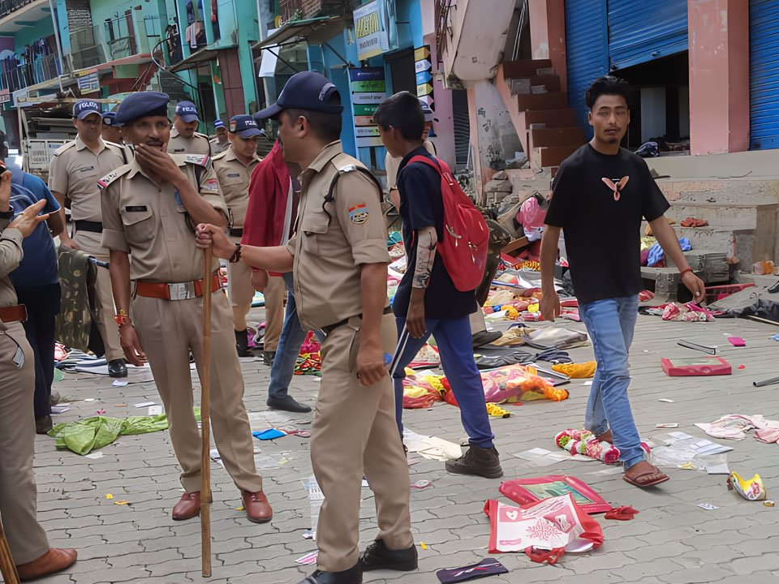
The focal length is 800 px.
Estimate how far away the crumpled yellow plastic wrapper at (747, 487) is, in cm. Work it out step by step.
Edge pixels: (727, 484), (765, 489)
Actual size ≈ 19.5 cm
Size in pixels = √((765 - 727)² + (489 - 484)²) = 38 px
Distance = focal length · actual size / size in pixels = 800 · 19.5 / 38 = 410.5 cm
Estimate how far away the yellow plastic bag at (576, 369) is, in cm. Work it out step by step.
Edge pixels: (552, 369), (596, 366)
Actual size ≈ 37.9 cm
Size in pixels = √((596 - 552)² + (369 - 366)²) = 44 px
Distance = focal length · actual size / size in pixels = 800 · 37.9 / 44 = 689.1 cm
